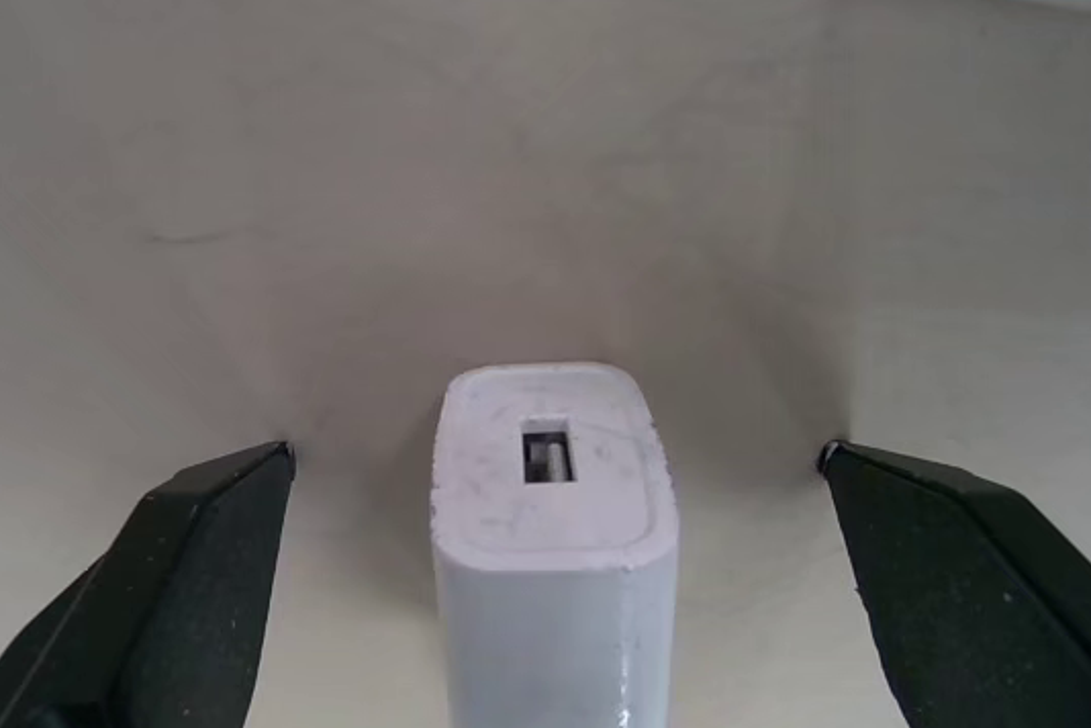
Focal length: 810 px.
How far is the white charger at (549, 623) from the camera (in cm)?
8.1
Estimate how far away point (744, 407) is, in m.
0.100
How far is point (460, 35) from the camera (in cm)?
8.0
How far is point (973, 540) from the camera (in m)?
0.072
